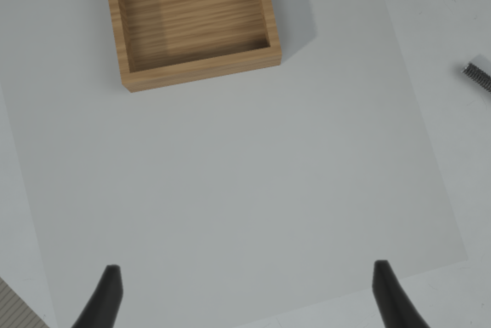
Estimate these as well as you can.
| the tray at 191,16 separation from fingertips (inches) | 10.8 |
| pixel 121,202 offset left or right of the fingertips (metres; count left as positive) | 0.089 |
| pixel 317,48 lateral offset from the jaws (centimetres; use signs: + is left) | -5.4 |
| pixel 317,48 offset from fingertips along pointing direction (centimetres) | 25.8 |
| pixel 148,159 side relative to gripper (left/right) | left |
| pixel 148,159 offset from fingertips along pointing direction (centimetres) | 21.9 |
